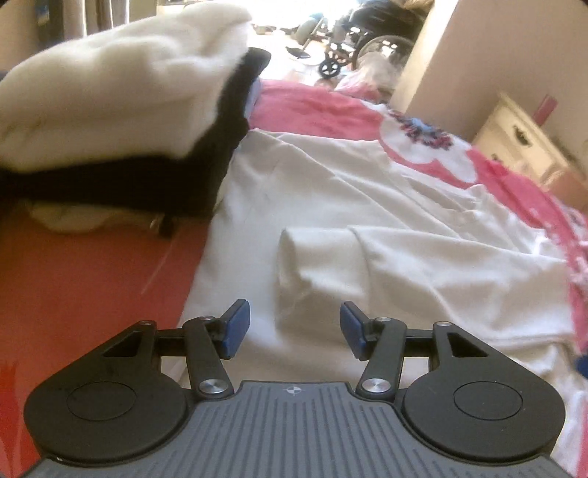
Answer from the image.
distance from camera to point (458, 278)? Measure in centimetres. Round it. Spell it out.
Answer:
Twenty-three centimetres
Which is the closer of the two, point (492, 129) or point (401, 46)?
Answer:
Point (492, 129)
what depth is point (391, 49) at
Measure in centimetres. Round it. Spell it out.
Answer:
One hundred twenty-three centimetres
how far is point (391, 49) from point (458, 278) in real life
Measure in centimetres. Round it. Spell it out.
Answer:
One hundred fifty-eight centimetres
In this photo, does point (322, 216) lie less than 10 centimetres from the point the shot was taken from? Reply YES or NO.
Answer:
NO
